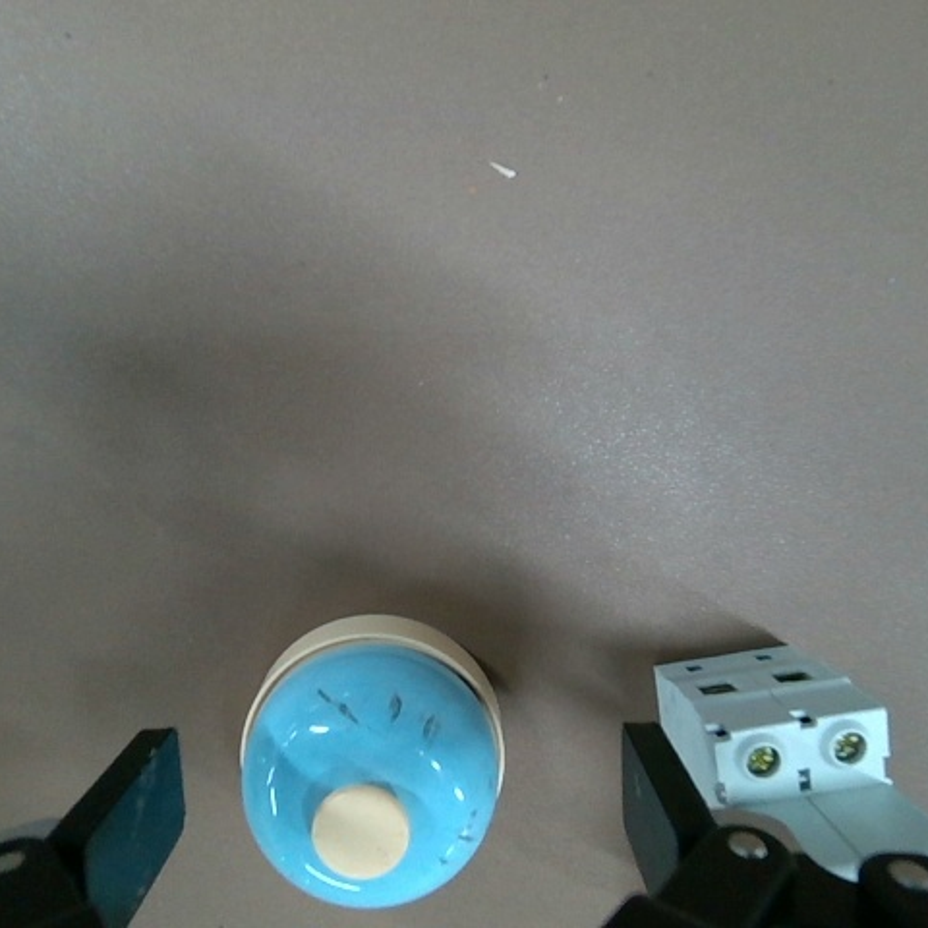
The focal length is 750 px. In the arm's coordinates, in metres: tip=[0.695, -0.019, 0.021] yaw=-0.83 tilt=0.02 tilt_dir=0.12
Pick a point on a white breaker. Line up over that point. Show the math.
White breaker: pixel (780, 739)
Going straight down, the gripper lands at: (401, 739)
Gap right in the picture: about 0.075 m
Gap up in the picture: about 0.005 m
Picture right, in the arm's axes = (cos(yaw), sin(yaw)) = (cos(-0.83), sin(-0.83)) = (0.675, -0.738)
Picture up, in the arm's axes = (-sin(yaw), cos(yaw)) = (0.738, 0.675)
Move = gap right * picture right + gap up * picture up = 0.075 * (0.675, -0.738) + 0.005 * (0.738, 0.675) = (0.054, -0.052) m
Target = tip + move = (0.695, -0.019) + (0.054, -0.052) = (0.749, -0.071) m
Length of the move = sqrt(0.054^2 + (-0.052)^2) = 0.075 m
Lined up before moving (within 0.02 m)? 0.075 >= 0.02, so no
